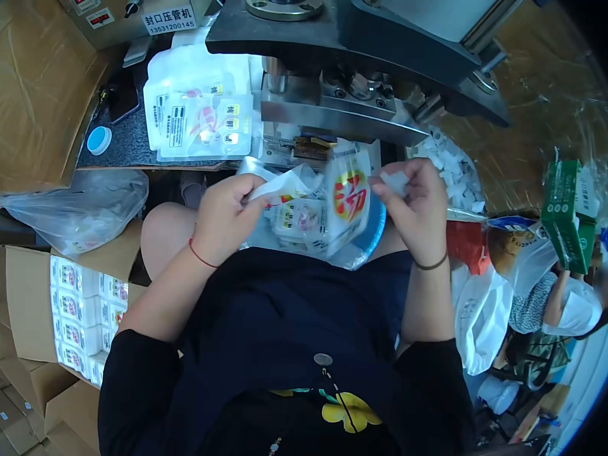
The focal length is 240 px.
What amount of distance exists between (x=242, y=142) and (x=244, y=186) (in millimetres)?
130

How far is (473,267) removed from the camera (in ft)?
2.008

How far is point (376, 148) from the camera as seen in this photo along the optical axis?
41.1 cm

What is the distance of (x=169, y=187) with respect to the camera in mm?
871

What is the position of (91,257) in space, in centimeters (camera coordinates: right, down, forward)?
(-82.7, 11.9, 64.1)

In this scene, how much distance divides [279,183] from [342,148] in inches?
4.78

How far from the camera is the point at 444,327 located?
0.306 meters

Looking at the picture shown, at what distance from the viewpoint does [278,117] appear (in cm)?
30.5

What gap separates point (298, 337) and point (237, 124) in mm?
348

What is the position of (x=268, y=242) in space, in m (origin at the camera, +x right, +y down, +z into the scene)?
(-0.093, 0.037, 0.613)

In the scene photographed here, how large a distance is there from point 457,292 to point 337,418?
0.816 m

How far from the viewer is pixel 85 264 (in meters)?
0.633

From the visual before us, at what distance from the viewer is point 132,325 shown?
0.264m

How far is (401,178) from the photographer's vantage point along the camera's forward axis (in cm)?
27.2

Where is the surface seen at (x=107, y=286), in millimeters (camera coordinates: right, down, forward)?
(-741, 228, 647)

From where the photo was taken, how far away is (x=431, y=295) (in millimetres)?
290

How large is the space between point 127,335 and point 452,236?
3.015 feet
